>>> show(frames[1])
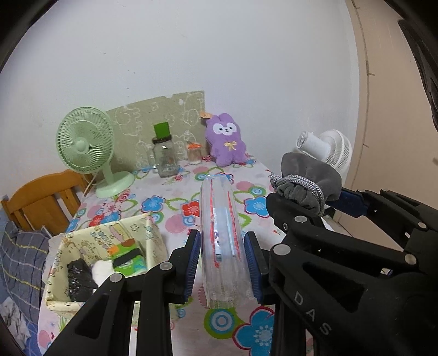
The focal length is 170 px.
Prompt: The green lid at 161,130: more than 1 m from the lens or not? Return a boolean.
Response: false

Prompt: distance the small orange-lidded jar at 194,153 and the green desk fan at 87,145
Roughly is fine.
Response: 0.38 m

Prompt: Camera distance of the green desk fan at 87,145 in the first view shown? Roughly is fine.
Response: 0.36 m

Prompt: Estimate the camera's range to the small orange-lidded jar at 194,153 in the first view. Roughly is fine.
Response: 0.62 m

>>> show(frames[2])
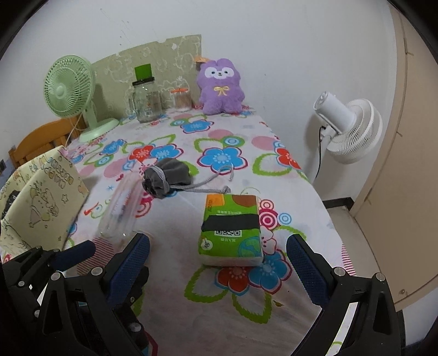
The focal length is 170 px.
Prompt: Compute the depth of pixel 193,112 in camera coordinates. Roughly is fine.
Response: 0.49 m

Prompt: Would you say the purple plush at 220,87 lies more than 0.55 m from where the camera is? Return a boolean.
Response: false

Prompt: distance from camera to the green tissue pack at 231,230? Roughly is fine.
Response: 0.14 m

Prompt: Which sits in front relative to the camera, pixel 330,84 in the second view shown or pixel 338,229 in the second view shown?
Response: pixel 330,84 in the second view shown

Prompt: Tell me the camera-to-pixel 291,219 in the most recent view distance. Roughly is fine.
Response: 0.18 m

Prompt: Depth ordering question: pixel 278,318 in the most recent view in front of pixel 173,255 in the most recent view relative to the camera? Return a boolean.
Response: true

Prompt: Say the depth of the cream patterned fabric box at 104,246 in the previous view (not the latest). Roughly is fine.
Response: 0.25 m

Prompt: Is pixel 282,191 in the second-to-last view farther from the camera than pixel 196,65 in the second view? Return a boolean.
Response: false

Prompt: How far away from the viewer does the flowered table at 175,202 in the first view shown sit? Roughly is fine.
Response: 0.44 m

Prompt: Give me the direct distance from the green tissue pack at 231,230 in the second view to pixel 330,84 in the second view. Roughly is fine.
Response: 0.77 m

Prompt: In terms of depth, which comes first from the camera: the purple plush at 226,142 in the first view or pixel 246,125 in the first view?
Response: the purple plush at 226,142 in the first view

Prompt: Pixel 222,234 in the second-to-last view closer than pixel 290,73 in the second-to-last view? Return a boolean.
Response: true

